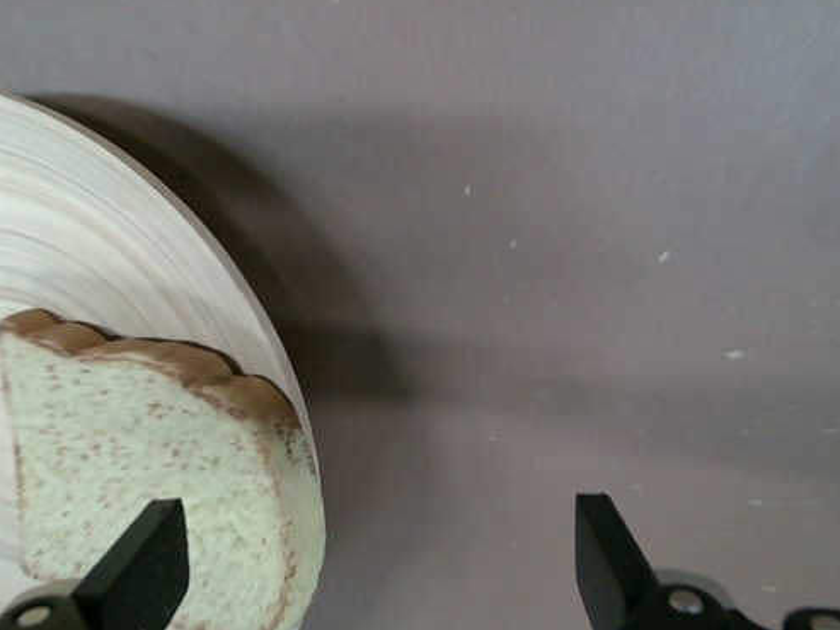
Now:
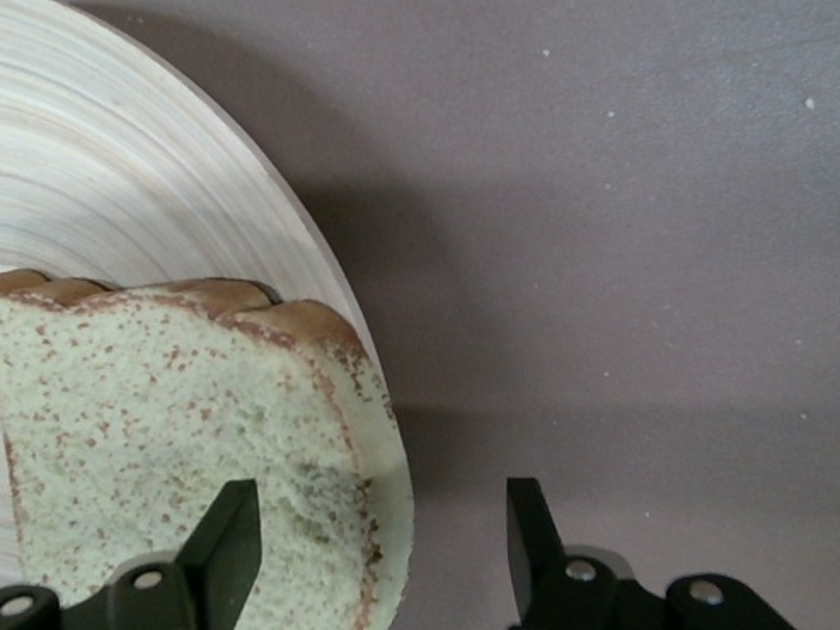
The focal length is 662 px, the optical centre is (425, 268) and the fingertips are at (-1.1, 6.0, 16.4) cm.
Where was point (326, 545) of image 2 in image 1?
[257, 560]
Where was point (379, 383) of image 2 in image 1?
[306, 447]
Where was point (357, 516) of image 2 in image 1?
[281, 544]
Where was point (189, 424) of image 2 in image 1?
[163, 458]
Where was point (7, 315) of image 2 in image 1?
[24, 352]
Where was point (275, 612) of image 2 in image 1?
[217, 601]
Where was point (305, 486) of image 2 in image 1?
[246, 516]
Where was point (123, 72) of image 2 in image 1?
[129, 188]
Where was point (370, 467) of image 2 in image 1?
[292, 511]
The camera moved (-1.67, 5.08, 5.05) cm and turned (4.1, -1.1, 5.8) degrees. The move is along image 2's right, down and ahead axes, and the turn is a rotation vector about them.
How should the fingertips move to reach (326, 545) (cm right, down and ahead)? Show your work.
Same point in image 1: (257, 560)
Lens distortion: small
Without the rotation = (257, 560) rotated by (-4.1, 1.1, -5.8) degrees = (298, 633)
Disparity in y = 633 - 545 = 88 px
Pixels from centre = 633 - 268 = 365 px
Depth = (focal length · move down - pixels from centre · move ahead) / disparity = (662 · 5.08 - 365 · 5.05) / 88 = (3362.96 - 1843.25) / 88 = 1519.71 / 88 = 17.3 cm
Right of the camera = (x - centre x) · depth / focal length = (326 - 425) · 17.3 / 662 = -2.6 cm
Down from the camera = (y - centre y) · depth / focal length = (545 - 268) · 17.3 / 662 = 7.2 cm
Offset = (right, down, depth) - fingertips = (-2.6, 7.2, 17.3) - (-1.1, 6.0, 16.4) = (-1.5, 1.2, 0.9) cm
Between the fingers? maybe
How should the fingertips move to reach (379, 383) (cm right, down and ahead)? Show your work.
Same point in image 1: (306, 447)
Lens distortion: small
Without the rotation = (306, 447) rotated by (-4.1, 1.1, -5.8) degrees = (338, 509)
Disparity in y = 509 - 383 = 126 px
Pixels from centre = 509 - 268 = 241 px
Depth = (focal length · move down - pixels from centre · move ahead) / disparity = (662 · 5.08 - 241 · 5.05) / 126 = (3362.96 - 1217.05) / 126 = 2145.91 / 126 = 17.0 cm
Right of the camera = (x - centre x) · depth / focal length = (379 - 425) · 17.0 / 662 = -1.2 cm
Down from the camera = (y - centre y) · depth / focal length = (383 - 268) · 17.0 / 662 = 3.0 cm
Offset = (right, down, depth) - fingertips = (-1.2, 3.0, 17.0) - (-1.1, 6.0, 16.4) = (-0.1, -3.0, 0.6) cm
Between the fingers? no
